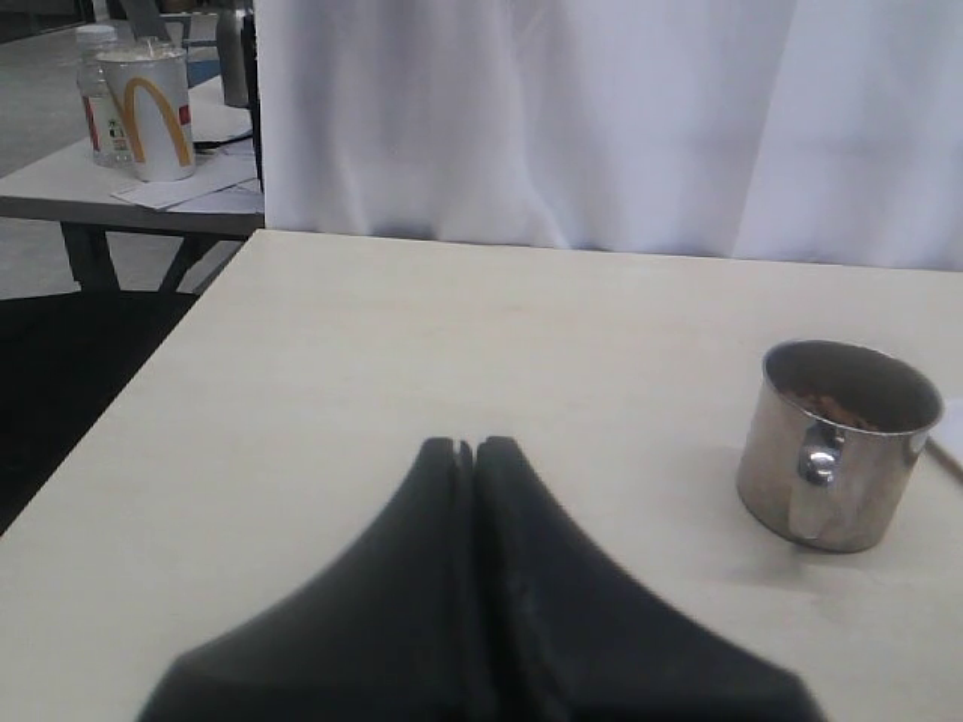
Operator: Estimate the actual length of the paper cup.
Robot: Approximately 14.5 centimetres
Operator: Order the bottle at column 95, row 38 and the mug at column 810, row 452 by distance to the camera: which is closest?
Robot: The mug
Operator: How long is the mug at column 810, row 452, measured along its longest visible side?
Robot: Approximately 10.8 centimetres
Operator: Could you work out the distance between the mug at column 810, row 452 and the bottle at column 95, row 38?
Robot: Approximately 90.4 centimetres
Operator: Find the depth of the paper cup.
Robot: Approximately 79.3 centimetres
